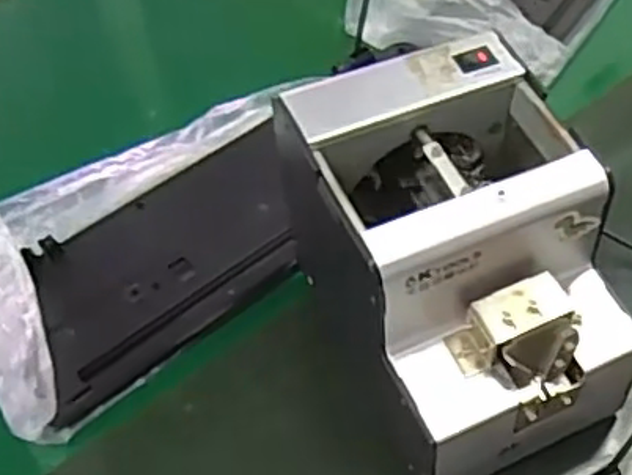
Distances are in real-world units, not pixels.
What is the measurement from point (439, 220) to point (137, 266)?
0.773ft

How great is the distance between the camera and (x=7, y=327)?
1.667 ft

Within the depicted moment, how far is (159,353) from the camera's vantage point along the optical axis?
21.19 inches

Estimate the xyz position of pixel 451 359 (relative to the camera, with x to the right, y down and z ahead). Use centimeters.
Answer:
(6.7, 6.0, 42.5)

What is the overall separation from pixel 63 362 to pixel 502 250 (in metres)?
0.255

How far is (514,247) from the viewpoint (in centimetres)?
43.4

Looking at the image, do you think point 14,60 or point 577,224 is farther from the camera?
point 14,60

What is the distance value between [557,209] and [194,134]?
1.024 feet

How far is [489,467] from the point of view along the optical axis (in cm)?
44.4

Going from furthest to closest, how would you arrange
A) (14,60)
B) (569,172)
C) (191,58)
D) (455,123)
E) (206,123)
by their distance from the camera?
1. (191,58)
2. (14,60)
3. (206,123)
4. (455,123)
5. (569,172)

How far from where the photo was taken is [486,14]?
0.631 meters

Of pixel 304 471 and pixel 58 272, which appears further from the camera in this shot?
pixel 58 272

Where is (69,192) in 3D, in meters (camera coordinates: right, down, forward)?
(-0.154, -0.027, 0.608)

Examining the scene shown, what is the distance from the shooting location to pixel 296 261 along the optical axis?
559mm

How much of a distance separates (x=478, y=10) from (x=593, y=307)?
277mm

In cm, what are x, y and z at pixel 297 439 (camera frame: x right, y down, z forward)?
(-1.0, 11.3, 49.2)

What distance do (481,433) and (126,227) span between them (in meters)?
0.275

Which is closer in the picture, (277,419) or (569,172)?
(569,172)

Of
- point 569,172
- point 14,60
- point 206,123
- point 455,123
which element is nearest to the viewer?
point 569,172

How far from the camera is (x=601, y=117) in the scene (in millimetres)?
642

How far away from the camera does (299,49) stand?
4.675 feet

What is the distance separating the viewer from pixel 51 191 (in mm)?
613

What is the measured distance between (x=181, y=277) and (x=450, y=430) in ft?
0.725
